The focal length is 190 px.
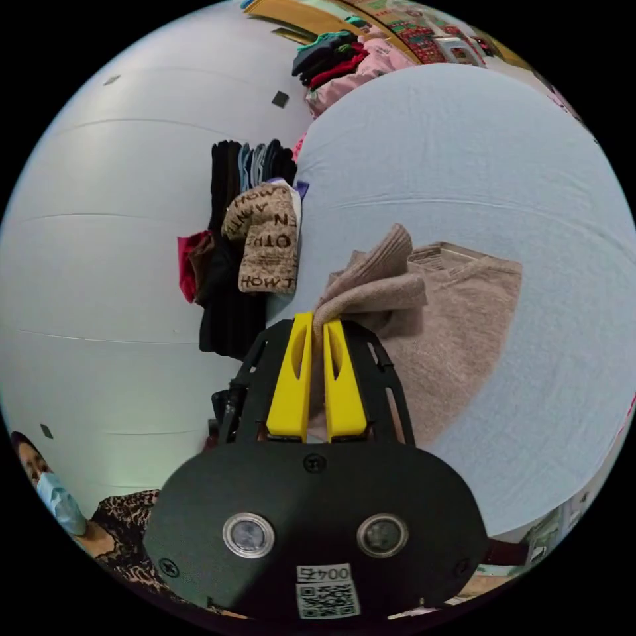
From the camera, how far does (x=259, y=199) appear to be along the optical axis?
15.32 inches

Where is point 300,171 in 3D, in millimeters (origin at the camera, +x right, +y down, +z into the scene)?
(-61, -492, 487)

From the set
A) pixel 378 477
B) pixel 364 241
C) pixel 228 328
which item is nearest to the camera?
pixel 378 477

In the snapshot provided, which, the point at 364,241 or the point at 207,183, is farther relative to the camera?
the point at 207,183

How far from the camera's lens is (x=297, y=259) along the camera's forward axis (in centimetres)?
44.9

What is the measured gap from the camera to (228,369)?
0.838 metres

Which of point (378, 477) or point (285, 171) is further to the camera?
point (285, 171)

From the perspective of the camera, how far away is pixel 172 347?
0.666 meters

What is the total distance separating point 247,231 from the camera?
17.86 inches

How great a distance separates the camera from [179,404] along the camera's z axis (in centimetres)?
70.6

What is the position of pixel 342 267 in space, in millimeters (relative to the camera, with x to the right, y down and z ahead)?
(44, -101, 334)

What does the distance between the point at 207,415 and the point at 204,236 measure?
0.861 m

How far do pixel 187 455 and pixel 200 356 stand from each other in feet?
2.150

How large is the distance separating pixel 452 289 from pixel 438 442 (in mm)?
208

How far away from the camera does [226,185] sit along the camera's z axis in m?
0.421

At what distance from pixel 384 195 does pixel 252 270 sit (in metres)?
0.344

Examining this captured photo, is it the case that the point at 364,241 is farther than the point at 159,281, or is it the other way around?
the point at 159,281

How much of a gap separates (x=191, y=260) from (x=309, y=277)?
1.262ft

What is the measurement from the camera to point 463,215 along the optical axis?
17.8cm

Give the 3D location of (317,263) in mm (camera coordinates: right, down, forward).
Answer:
(-3, -126, 386)

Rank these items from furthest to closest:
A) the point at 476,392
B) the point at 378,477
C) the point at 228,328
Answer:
the point at 228,328 → the point at 476,392 → the point at 378,477

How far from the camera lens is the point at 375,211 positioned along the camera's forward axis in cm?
28.4

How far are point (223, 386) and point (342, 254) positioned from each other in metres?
0.861
